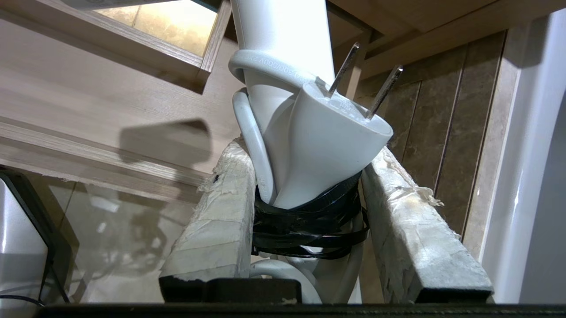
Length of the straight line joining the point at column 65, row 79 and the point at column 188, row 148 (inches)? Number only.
9.1

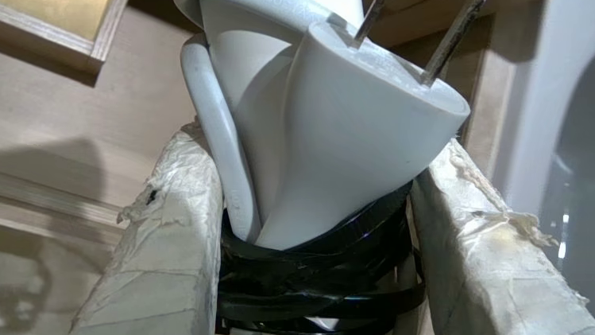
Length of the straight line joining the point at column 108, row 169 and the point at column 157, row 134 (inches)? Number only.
3.3

